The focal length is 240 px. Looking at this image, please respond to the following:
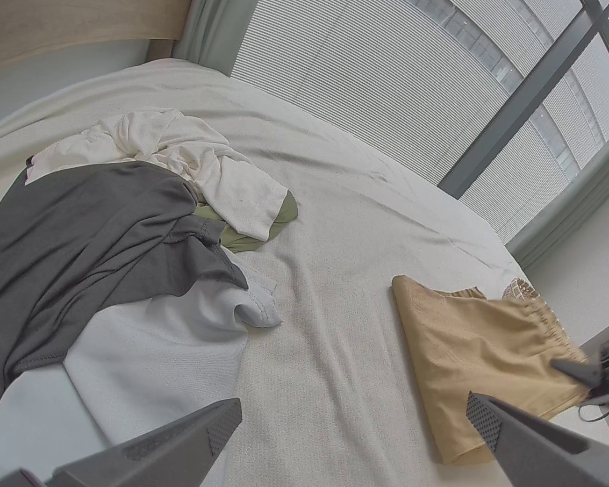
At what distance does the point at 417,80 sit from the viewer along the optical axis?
3.356 ft

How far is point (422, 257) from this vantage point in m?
0.47

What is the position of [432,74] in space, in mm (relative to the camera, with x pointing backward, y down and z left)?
(-994, -878, -591)

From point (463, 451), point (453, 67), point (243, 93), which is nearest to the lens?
point (463, 451)

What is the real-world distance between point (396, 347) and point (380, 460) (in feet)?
0.45

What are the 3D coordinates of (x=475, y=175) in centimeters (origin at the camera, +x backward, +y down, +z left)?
(-117.8, -42.7, -96.2)

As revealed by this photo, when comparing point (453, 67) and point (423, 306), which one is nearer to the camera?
point (423, 306)

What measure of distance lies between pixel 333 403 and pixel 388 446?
71 mm

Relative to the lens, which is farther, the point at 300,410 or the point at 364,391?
the point at 364,391

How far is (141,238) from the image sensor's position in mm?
189

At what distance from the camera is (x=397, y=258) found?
16.39 inches

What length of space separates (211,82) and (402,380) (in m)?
0.99

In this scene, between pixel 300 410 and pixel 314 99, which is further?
pixel 314 99

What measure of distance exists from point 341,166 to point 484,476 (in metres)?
0.67

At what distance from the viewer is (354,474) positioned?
0.469ft

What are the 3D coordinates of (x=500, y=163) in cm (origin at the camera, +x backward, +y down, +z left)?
(-112.9, -52.2, -112.9)

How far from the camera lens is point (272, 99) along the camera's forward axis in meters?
0.87

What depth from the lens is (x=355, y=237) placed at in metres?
0.41

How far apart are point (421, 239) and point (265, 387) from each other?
0.48 meters

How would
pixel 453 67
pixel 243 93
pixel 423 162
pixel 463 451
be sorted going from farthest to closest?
pixel 423 162 > pixel 453 67 > pixel 243 93 > pixel 463 451

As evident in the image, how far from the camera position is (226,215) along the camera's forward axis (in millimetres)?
282

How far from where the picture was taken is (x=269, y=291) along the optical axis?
251 mm

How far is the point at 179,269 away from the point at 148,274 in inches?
1.04
